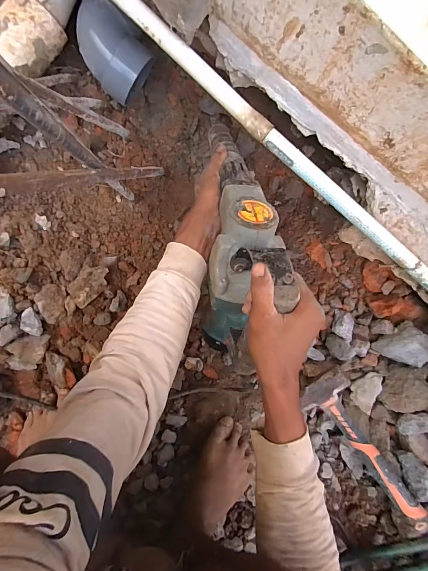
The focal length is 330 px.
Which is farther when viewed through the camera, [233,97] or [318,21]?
[233,97]

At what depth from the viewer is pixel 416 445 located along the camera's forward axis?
0.591 meters

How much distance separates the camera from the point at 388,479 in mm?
542

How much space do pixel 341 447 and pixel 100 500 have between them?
19.41 inches

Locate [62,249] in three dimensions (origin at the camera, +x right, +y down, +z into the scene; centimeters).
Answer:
(-26.2, -6.2, 56.8)

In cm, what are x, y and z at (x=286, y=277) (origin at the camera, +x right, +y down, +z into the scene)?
(7.7, -0.8, 34.4)

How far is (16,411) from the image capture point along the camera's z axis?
0.575m

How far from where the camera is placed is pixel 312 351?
60.7 centimetres

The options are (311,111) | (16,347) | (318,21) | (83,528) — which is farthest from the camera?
(16,347)

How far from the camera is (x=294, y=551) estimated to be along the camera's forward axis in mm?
341

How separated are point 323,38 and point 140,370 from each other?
375mm

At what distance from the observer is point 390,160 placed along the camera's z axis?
378 millimetres

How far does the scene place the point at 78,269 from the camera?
56.7 cm

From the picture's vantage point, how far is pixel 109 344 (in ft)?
1.242

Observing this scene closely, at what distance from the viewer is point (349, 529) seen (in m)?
0.583

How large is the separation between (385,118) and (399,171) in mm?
78

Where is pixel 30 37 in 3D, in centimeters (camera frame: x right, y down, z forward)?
(-27.8, -37.6, 49.5)

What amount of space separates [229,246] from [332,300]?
0.299m

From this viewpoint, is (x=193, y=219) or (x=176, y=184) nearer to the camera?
(x=193, y=219)

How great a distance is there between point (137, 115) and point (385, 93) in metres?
0.483

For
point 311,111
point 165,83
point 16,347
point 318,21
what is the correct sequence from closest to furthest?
point 318,21, point 311,111, point 16,347, point 165,83

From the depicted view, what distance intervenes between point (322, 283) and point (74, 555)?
1.783 feet

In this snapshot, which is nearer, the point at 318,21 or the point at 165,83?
the point at 318,21
